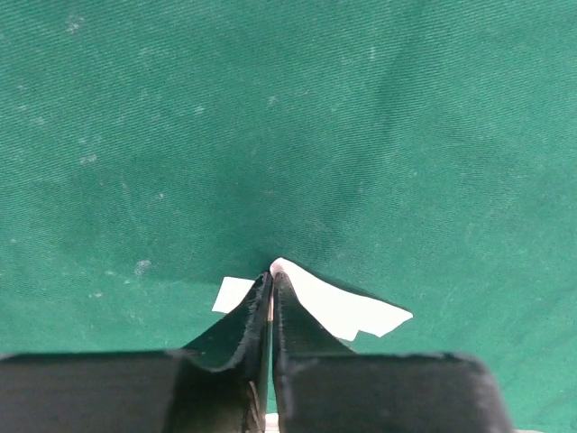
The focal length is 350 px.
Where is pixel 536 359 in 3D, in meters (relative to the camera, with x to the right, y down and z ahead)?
(0.137, 0.079, 0.196)

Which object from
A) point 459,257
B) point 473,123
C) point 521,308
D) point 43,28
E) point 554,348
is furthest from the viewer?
point 554,348

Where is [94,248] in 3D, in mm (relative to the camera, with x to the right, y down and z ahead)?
(-76, 11, 132)

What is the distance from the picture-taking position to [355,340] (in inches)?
6.94

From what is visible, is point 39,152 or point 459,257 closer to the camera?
point 39,152

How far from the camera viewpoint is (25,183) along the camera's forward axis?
0.11 metres

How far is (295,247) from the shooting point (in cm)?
13.7

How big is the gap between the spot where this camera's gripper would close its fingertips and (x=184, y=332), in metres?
0.06

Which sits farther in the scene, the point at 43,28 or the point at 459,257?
the point at 459,257

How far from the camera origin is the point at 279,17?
89 mm

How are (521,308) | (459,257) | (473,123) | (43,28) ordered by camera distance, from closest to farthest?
(43,28) → (473,123) → (459,257) → (521,308)

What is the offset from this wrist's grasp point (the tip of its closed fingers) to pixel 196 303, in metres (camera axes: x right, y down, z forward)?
(-0.035, 0.012, 0.005)

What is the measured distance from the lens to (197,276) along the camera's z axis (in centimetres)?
14.3

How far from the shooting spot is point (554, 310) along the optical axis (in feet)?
0.56

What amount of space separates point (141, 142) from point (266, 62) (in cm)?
4.5

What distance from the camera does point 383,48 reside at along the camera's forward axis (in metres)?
0.10

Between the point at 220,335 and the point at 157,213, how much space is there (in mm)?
59

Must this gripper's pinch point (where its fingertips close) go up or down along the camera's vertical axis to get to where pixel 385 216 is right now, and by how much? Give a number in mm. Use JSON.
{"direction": "up", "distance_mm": 25}

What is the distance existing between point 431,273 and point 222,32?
12.1 cm

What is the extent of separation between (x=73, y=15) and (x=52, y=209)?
0.213 ft

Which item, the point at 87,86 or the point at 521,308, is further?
the point at 521,308

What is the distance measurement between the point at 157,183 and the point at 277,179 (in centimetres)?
4.0

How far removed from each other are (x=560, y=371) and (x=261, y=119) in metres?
0.23

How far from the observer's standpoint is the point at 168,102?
10.1 centimetres

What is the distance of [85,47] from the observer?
0.09 metres

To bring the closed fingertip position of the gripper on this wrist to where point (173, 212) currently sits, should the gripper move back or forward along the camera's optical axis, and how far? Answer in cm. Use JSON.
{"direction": "back", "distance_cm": 2.4}

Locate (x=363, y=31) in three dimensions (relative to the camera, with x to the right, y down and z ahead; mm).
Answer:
(18, -50, 92)
